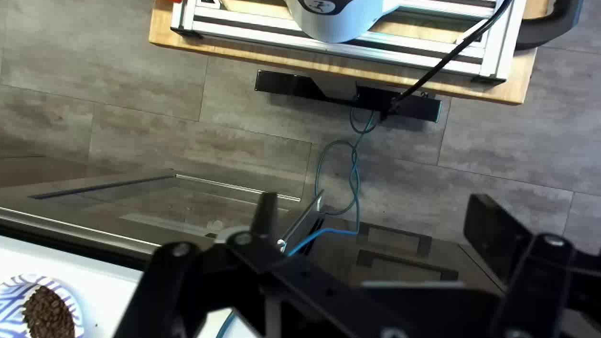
The point at x=95, y=113 further away than the point at x=409, y=129? (Y/N)

Y.

whether the point at x=135, y=264 is farther from the viewer than the point at x=0, y=162
(Y/N)

N.

For the log: distance between the point at x=95, y=113 and the point at x=0, y=162, in m?

0.36 meters.

Seen from the camera, which is farther off, the point at x=202, y=200 or the point at x=156, y=166?

The point at x=156, y=166.

Estimate the camera's range to the point at x=390, y=230. Give it in m.

1.10 meters.

